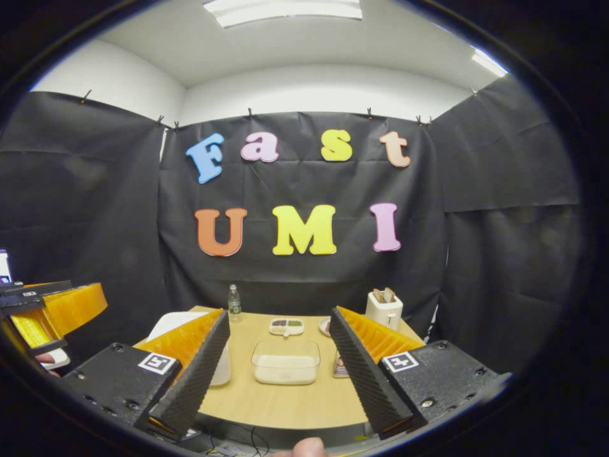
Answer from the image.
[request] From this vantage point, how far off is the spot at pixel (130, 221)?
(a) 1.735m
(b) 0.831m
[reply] b
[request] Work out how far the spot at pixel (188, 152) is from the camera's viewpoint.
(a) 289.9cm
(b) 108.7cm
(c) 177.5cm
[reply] b
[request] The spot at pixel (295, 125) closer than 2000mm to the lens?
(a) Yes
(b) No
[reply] a
